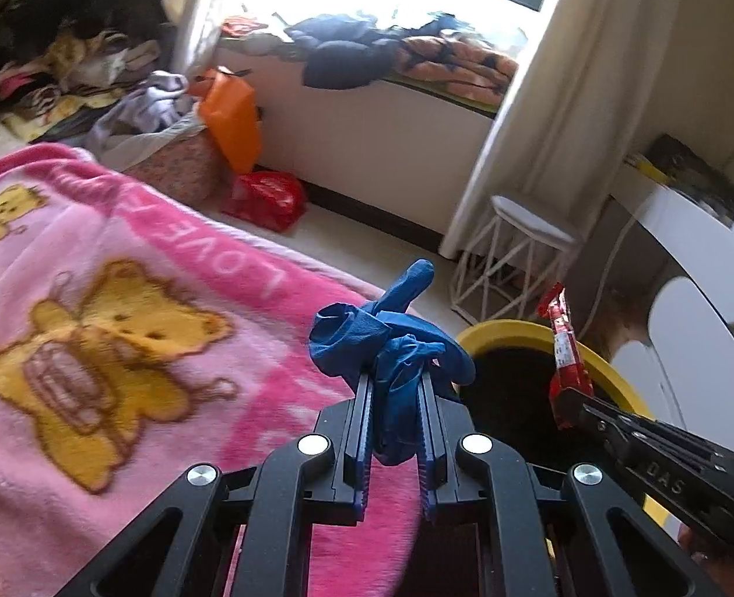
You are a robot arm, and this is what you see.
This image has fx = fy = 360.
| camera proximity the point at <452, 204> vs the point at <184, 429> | point at <184, 429> |
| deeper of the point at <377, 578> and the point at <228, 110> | point at <228, 110> |
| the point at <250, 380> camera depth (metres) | 0.250 |
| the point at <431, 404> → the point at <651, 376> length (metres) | 0.769 |
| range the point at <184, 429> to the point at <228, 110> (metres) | 1.344 |
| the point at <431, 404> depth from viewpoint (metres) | 0.092 |
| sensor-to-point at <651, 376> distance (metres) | 0.573 |
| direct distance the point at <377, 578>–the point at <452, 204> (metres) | 1.425 |
